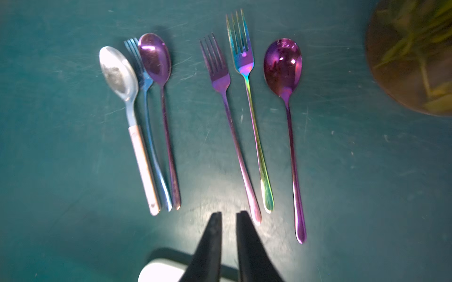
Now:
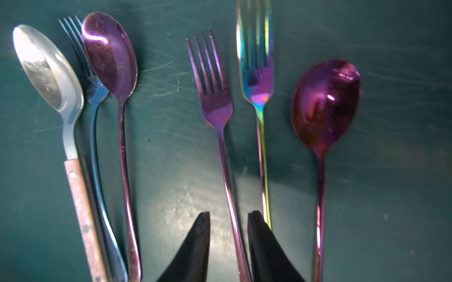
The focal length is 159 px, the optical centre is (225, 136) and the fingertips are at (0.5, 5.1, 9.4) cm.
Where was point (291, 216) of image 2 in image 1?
[274, 143]
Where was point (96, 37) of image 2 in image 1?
[146, 48]
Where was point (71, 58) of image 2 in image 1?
[131, 63]
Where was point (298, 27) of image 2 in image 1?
[263, 25]
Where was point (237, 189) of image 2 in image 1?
[239, 131]
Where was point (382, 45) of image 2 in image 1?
[314, 27]
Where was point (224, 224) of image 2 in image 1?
[233, 159]
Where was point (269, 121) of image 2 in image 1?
[253, 83]
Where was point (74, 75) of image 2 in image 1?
[133, 73]
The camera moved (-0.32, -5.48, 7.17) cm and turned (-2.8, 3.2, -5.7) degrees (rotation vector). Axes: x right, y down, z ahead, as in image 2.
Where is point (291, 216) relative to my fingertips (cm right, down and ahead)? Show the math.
Match in image 1: (274, 143)
Lens distortion: small
With the camera's turn undone = (274, 143) rotated by (2.8, -3.2, 5.7) degrees = (264, 140)
Disparity in y = 140 - 216 = -76 px
Pixels from centre = 140 - 136 = 4 px
Depth = (focal length * move down - pixels from centre * move ahead) / disparity = (159 * (-5.48) - 4 * 7.17) / (-76) = (-871.32 - 28.68) / (-76) = -900 / (-76) = 11.8 cm
Right of the camera ≈ 4.9 cm
Down from the camera ≈ 5.6 cm
From the fingertips = (right, down, depth) - fingertips = (4.9, 5.6, 11.8) - (0.5, 5.1, 9.4) = (4.4, 0.5, 2.4) cm
Between the fingers? no
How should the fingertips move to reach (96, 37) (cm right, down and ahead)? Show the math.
Match in image 1: (146, 48)
Lens distortion: small
With the camera's turn undone = (146, 48) rotated by (2.8, -3.2, 5.7) degrees = (142, 26)
Disparity in x = 142 - 96 = 46 px
Pixels from centre = 142 - 225 = -83 px
Depth = (focal length * move right - pixels from centre * move ahead) / disparity = (159 * (-0.32) - (-83) * 7.17) / 46 = (-50.88 - (-595.11)) / 46 = 544.23 / 46 = 11.8 cm
Right of the camera ≈ -9.6 cm
Down from the camera ≈ -6.9 cm
From the fingertips = (right, down, depth) - fingertips = (-9.6, -6.9, 11.8) - (0.5, 5.1, 9.4) = (-10.1, -12.0, 2.4) cm
Between the fingers? no
